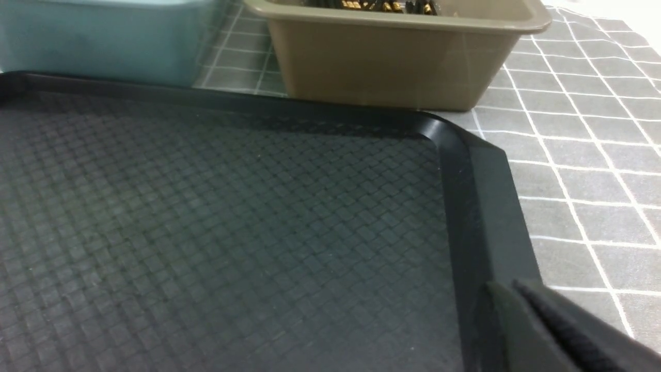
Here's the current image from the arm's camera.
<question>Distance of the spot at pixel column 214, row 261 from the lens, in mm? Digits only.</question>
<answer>270</answer>
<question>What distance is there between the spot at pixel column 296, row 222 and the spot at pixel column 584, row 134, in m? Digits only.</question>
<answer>0.262</answer>
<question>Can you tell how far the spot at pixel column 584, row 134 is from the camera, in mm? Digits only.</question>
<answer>395</answer>
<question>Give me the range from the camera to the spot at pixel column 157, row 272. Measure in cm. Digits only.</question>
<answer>26.3</answer>
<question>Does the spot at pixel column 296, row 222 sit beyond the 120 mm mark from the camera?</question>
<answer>Yep.</answer>
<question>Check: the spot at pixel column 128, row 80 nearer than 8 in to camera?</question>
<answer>Nope.</answer>
